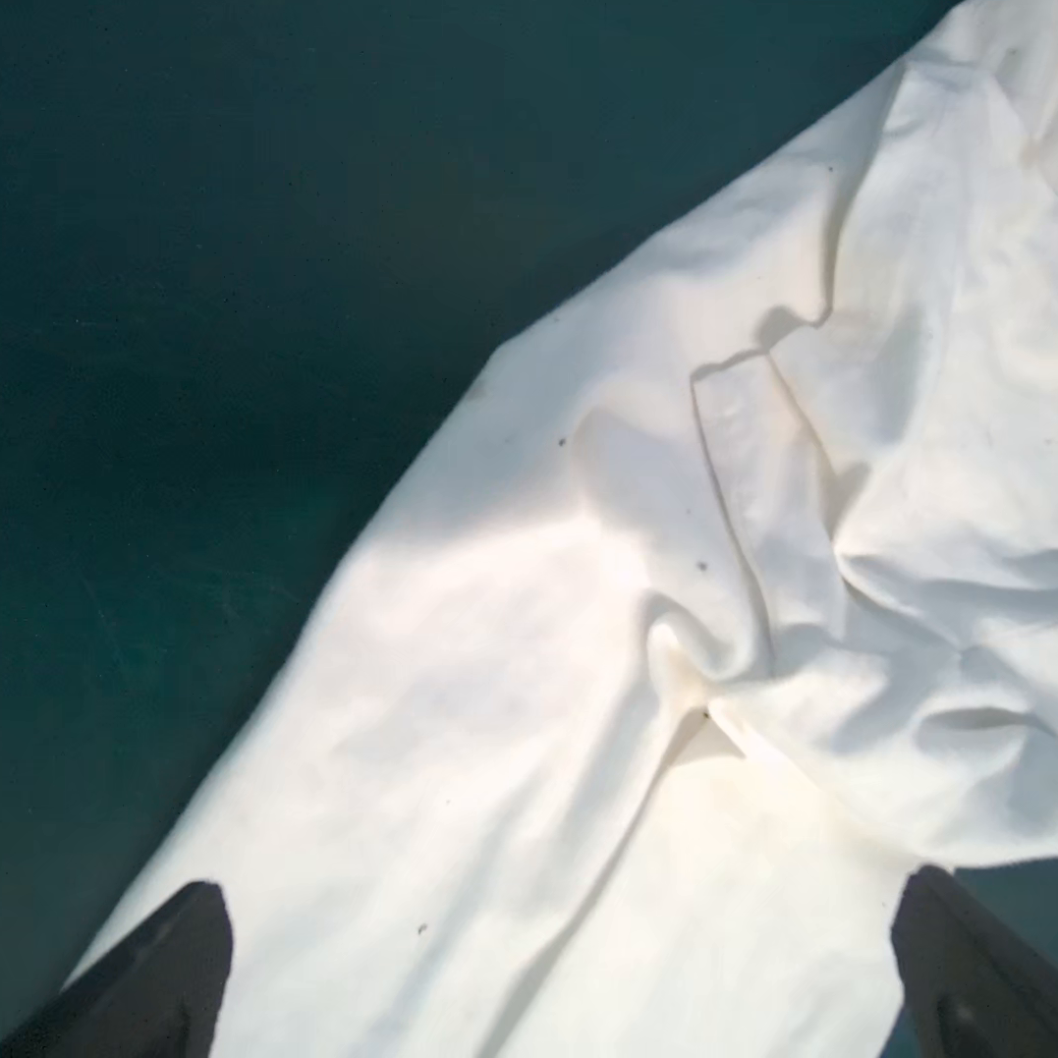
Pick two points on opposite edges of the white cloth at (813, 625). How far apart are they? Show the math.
Real span: about 19.0 cm
Edges: (565, 304), (996, 862)
Apparent span = sqrt((996 - 565)^2 + (862 - 304)^2) = 705 px
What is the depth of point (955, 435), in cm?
21.1
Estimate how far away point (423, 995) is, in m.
0.181
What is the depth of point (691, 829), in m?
0.198
